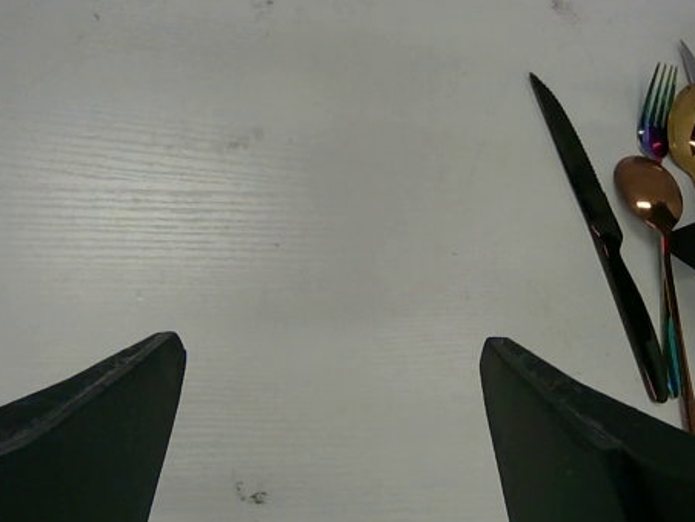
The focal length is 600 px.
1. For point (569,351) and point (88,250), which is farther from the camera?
point (569,351)
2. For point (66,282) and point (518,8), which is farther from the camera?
point (518,8)
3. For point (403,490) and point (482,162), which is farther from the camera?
point (482,162)
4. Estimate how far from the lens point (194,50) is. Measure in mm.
around 336 millimetres
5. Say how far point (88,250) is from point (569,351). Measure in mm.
around 272 millimetres
